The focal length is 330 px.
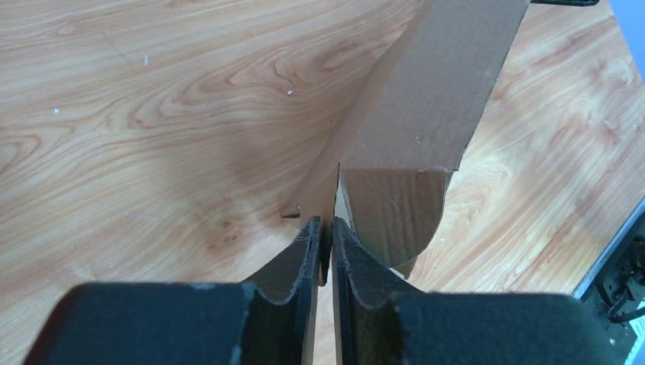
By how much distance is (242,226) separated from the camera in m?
0.243

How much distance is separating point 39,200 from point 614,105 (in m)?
0.688

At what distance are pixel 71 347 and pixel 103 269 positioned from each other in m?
0.214

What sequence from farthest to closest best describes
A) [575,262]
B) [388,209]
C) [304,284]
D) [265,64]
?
[575,262], [265,64], [388,209], [304,284]

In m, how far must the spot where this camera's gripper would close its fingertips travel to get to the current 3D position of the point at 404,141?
0.050

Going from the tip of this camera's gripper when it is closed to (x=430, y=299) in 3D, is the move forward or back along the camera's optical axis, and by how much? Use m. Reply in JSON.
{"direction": "back", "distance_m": 0.116}

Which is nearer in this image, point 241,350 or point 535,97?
point 241,350

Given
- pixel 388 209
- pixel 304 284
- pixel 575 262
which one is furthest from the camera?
pixel 575 262

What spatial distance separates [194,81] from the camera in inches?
9.53

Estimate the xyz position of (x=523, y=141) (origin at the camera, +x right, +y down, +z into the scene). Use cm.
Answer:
(23.4, -5.3, 39.1)

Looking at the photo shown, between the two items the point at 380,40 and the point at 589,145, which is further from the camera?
the point at 589,145

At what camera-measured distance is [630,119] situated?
1.656 feet

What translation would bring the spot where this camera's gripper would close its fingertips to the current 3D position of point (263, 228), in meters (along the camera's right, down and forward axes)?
(-0.048, 0.015, 0.100)

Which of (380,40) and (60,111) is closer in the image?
(60,111)

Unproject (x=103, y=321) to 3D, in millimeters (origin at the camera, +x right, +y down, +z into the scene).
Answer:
(-21, 13, 31)

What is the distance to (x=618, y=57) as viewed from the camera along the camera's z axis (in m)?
0.516

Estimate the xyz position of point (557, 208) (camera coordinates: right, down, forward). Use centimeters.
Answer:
(28.1, 2.8, 40.0)

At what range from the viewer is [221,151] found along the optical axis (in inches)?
9.59

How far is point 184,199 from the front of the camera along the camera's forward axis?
22.9 cm

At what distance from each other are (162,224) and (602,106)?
593 mm

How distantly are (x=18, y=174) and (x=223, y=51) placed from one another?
15.4 centimetres

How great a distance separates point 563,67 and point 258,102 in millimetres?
434

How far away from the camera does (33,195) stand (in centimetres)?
19.4

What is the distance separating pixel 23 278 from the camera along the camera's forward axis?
0.188 meters

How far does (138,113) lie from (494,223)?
34.7 centimetres

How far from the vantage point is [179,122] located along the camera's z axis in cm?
23.4

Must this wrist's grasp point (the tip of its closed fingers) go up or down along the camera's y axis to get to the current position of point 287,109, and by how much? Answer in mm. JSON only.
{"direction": "up", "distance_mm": 80}
